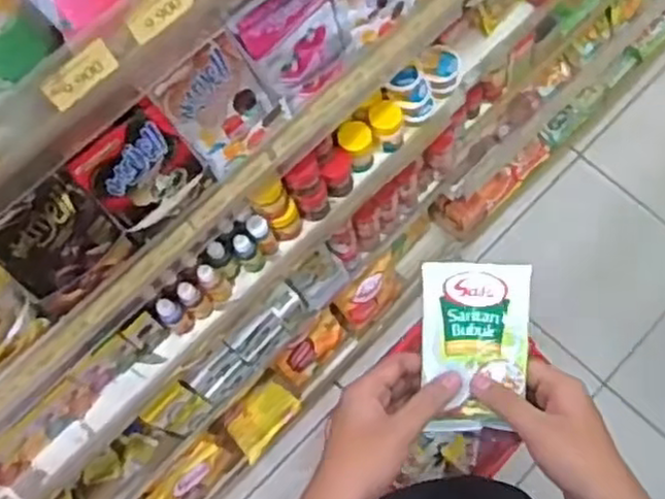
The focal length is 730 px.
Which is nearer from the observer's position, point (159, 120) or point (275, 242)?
point (159, 120)

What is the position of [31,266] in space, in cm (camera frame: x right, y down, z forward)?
(-27.4, 1.9, 73.5)

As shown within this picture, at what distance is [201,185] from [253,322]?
1.345 feet

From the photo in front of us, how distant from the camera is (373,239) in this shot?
50.08 inches

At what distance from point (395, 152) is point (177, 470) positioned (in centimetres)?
67.4

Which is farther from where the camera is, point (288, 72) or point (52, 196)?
point (288, 72)

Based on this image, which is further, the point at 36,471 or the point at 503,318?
the point at 36,471

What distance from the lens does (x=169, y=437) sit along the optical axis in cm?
116.6

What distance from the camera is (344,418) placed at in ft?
1.620

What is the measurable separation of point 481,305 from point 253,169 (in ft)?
1.183

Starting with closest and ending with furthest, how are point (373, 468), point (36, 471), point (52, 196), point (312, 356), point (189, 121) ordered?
point (373, 468) → point (52, 196) → point (189, 121) → point (36, 471) → point (312, 356)

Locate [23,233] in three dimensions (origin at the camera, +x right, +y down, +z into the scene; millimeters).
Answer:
(-274, -11, 718)

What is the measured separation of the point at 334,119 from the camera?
87.3 centimetres

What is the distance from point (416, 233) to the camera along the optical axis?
1605mm

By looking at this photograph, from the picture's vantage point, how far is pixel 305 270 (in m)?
1.189

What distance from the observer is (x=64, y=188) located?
2.363 ft

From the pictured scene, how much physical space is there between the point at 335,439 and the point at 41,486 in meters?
0.608

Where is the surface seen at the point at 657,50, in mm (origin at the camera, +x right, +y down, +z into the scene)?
(818, -505, 1785)

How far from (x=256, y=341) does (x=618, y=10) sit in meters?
0.963

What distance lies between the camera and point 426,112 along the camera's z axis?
1045 millimetres

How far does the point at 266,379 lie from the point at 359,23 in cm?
88.2

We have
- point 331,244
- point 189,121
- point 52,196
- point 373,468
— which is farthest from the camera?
point 331,244

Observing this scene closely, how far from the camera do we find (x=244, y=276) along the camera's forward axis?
100.2 centimetres
